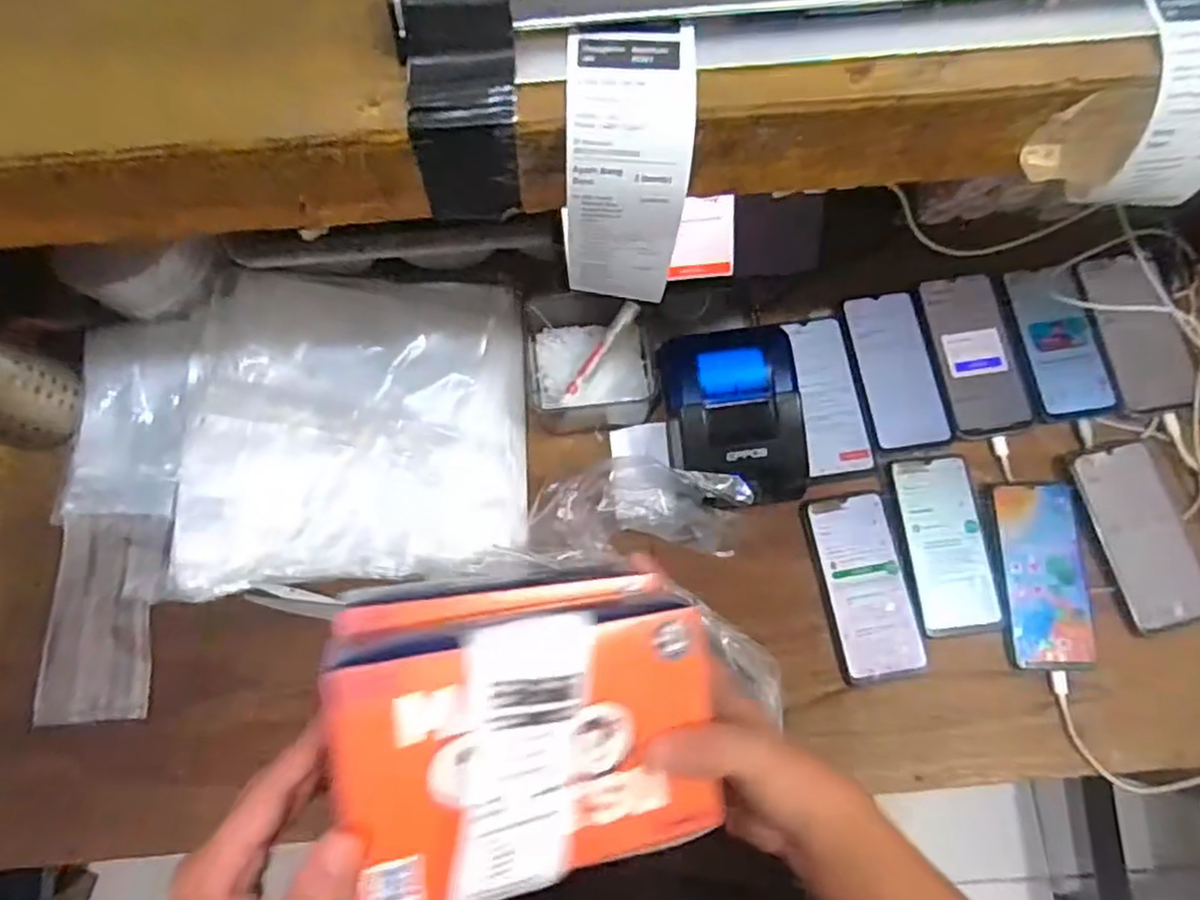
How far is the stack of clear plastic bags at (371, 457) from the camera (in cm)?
64.3
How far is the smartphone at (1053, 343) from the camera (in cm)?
68.7
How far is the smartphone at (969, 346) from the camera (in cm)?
68.3
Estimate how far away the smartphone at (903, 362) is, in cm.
68.9
